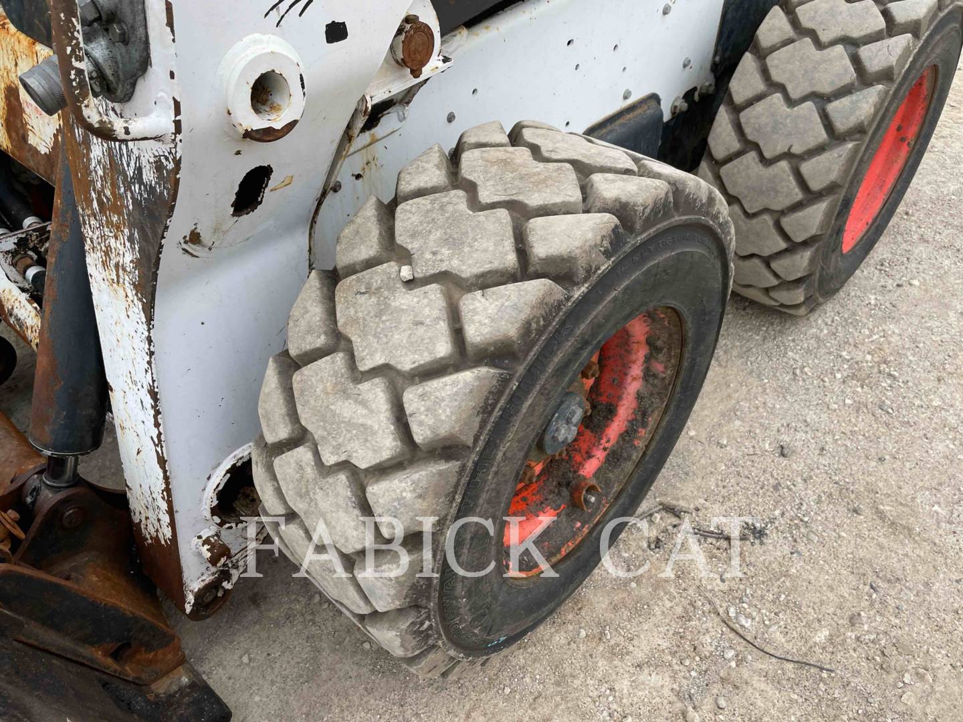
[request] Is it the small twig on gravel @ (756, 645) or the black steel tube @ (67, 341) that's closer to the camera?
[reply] I'd say the black steel tube.
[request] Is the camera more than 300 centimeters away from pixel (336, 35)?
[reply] No
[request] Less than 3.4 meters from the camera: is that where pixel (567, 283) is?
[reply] Yes
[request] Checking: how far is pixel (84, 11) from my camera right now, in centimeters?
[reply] Approximately 138.1 centimeters.
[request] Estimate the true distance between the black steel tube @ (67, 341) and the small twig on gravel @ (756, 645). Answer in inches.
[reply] Close to 46.0 inches.
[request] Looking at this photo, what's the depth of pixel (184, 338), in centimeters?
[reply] 167.4 centimeters from the camera.
